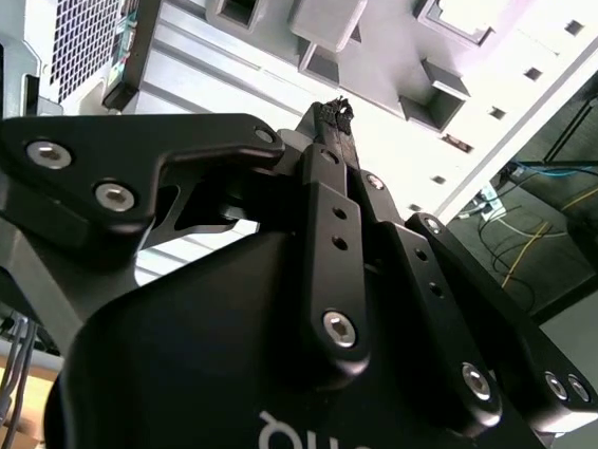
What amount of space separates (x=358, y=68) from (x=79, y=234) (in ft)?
1.013

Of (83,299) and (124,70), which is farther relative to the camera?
(124,70)

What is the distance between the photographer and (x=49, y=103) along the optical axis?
20.8cm

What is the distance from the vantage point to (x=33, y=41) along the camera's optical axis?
17.9 cm

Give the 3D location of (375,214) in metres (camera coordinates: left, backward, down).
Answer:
(-0.022, -0.119, -0.003)

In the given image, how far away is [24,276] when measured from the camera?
77 mm

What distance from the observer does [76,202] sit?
0.232ft

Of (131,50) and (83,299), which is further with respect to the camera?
(131,50)

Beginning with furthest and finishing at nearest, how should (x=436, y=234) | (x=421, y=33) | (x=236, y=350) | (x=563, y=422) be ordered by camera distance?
(x=421, y=33), (x=436, y=234), (x=563, y=422), (x=236, y=350)

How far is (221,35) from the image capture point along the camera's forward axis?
33.2 cm

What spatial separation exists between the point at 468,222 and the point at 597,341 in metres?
0.675

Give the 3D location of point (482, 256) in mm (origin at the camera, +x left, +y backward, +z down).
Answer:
(-699, -1605, 121)

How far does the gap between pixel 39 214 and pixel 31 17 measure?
144mm

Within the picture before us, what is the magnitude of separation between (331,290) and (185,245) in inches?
17.24

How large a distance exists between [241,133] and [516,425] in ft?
0.307

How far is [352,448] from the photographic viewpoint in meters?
0.064

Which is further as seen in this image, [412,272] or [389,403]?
[412,272]

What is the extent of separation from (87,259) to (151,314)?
0.020 metres

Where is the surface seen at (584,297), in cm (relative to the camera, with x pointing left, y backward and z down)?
(-113.5, -166.6, 29.0)

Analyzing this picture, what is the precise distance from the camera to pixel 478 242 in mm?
1563

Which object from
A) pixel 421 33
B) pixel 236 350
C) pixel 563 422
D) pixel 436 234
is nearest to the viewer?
pixel 236 350

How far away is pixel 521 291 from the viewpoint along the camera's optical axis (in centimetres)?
170.7

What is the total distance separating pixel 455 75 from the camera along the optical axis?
13.41 inches
